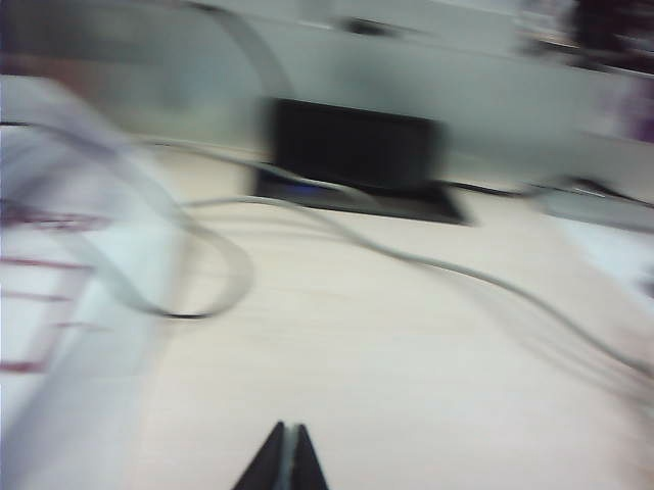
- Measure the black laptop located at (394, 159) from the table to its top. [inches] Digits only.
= 2.8
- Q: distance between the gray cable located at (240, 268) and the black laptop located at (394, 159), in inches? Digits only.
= 11.5
